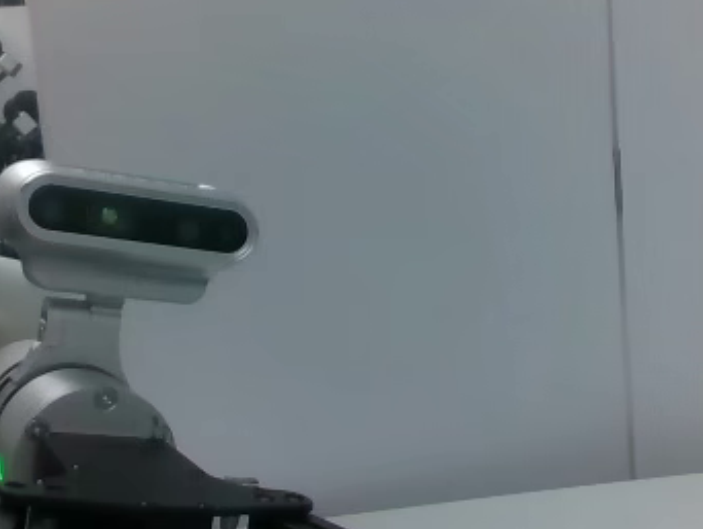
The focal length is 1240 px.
What depth does the camera see the surface at column 393, row 291 at? Roughly is fine.
Answer: Approx. 96 centimetres
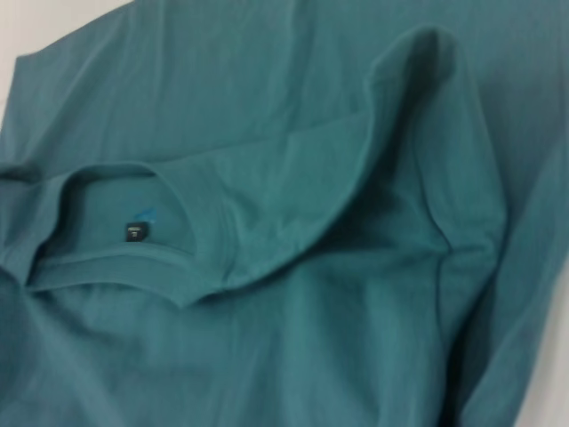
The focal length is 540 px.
What depth does the camera see the label at column 134, row 230 at? Roughly is fine.
Answer: Approx. 39 centimetres
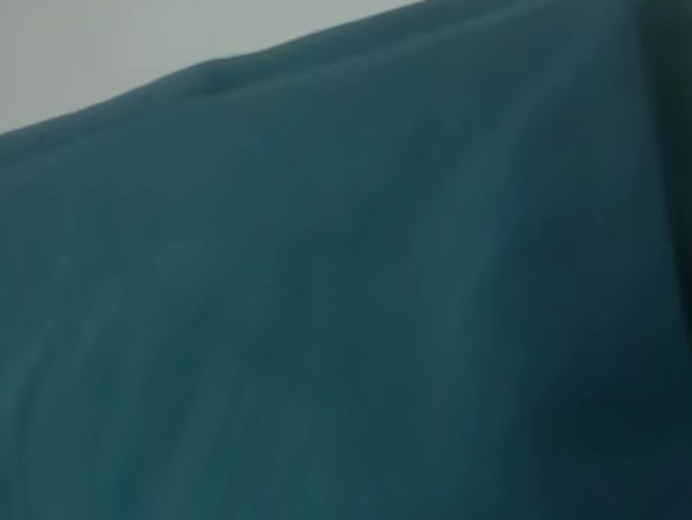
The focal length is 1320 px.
What depth does the camera see the surface at column 110, row 470 at? Roughly is fine.
Answer: Approx. 33 centimetres
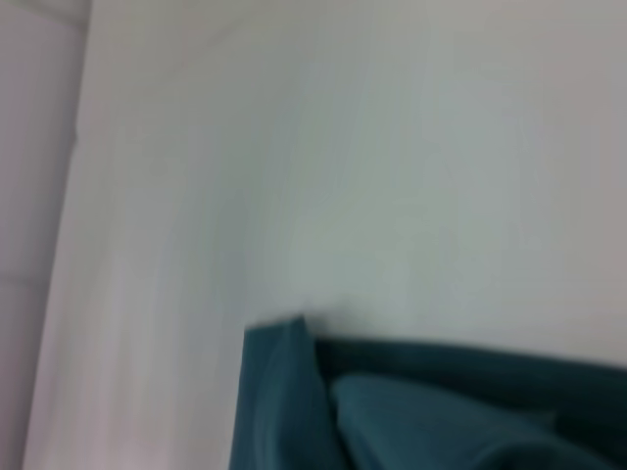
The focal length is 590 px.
What depth does the camera see the surface at column 24, row 254 at? Roughly is fine.
Answer: Approx. 94 centimetres
